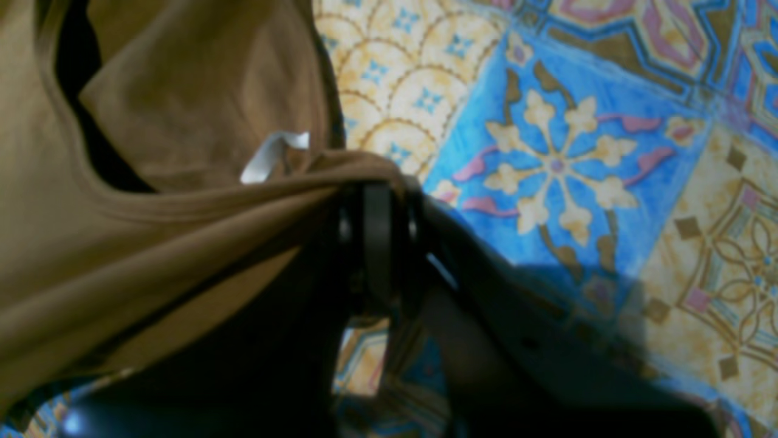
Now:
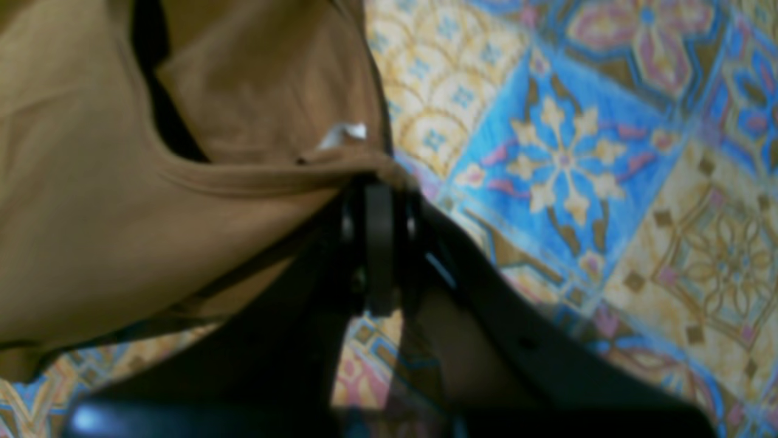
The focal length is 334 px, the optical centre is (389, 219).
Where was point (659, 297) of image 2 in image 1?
[687, 327]
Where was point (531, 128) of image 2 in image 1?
[513, 129]
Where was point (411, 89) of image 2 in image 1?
[365, 97]
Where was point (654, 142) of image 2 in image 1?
[671, 133]
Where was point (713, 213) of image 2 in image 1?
[748, 216]
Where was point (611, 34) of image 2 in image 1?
[606, 5]
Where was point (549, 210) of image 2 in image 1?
[542, 229]
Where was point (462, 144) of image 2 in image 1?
[430, 157]
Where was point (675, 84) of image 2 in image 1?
[691, 60]
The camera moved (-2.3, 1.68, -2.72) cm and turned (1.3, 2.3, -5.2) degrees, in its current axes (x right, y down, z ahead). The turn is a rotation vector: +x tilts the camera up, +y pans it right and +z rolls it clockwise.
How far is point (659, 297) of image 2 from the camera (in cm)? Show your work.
In image 1: (687, 327)
Lens distortion: small
With the camera's turn undone = (687, 327) rotated by (-1.3, -2.3, 5.2) degrees = (655, 357)
Disparity in y = 357 - 297 = 60 px
Pixels from centre = 357 - 219 = 138 px
Depth = (focal length × move down - pixels from centre × move ahead) / disparity = (334 × 1.68 - 138 × (-2.72)) / 60 = (561.12 - (-375.36)) / 60 = 936.48 / 60 = 15.6 cm
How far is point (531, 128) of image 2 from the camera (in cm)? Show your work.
In image 1: (513, 129)
Lens distortion: small
With the camera's turn undone = (513, 129) rotated by (-1.3, -2.3, 5.2) degrees = (504, 149)
Disparity in x = 504 - 531 = -27 px
Pixels from centre = 504 - 389 = 115 px
Depth = (focal length × move right - pixels from centre × move ahead) / disparity = (334 × (-2.3) - 115 × (-2.72)) / (-27) = (-768.2 - (-312.8)) / (-27) = -455.4 / (-27) = 16.9 cm
